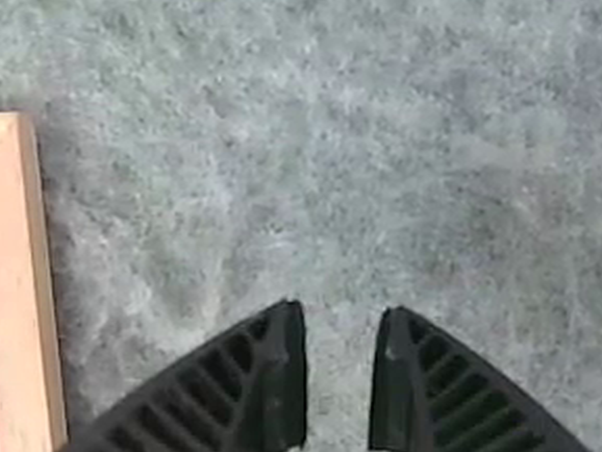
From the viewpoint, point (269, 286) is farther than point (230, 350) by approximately 2.2 in.
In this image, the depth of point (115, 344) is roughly 6.9 in.
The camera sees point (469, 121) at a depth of 6.8 in.
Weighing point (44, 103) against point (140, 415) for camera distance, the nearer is point (140, 415).
